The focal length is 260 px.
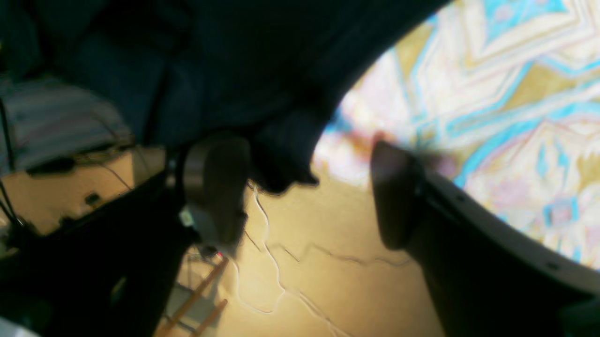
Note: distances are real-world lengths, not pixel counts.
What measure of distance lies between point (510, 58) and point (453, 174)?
49 millimetres

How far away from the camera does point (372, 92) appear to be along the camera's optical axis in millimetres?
112

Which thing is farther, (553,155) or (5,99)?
(5,99)

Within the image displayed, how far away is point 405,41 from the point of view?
0.10 m

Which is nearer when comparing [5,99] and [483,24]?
[483,24]

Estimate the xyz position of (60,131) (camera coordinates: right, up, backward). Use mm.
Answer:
(-213, 33, -226)

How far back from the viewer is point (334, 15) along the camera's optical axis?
0.10 m

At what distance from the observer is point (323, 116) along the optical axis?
0.398 feet

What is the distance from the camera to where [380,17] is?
0.326 feet

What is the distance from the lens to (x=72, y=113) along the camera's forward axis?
22.9 centimetres

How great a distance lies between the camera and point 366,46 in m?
0.10

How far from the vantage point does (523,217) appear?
0.369ft

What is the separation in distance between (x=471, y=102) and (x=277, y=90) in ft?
0.26

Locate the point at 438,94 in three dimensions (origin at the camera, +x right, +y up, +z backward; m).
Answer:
(0.056, 0.030, -0.105)

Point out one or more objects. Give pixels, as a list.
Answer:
- T-shirt (281, 158)

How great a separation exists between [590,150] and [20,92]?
34.8cm

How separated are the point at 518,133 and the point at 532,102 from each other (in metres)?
0.01
